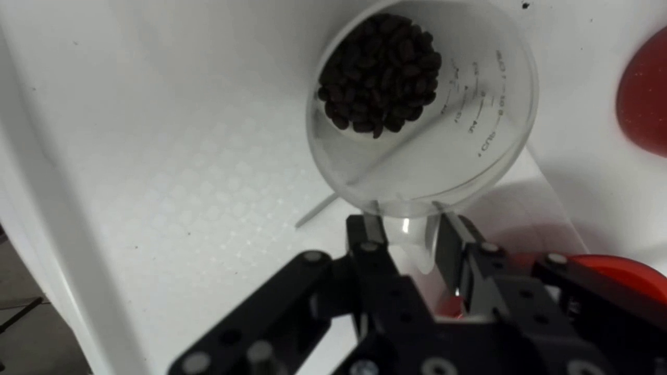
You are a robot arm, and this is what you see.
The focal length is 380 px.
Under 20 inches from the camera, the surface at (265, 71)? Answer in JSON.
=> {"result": true}
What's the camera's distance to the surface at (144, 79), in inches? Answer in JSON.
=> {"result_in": 8}
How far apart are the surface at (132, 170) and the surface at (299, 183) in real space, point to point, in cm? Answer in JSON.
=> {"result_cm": 10}
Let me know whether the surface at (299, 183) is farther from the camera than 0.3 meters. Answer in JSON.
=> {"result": false}
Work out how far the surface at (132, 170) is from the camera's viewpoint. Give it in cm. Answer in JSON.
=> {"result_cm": 23}
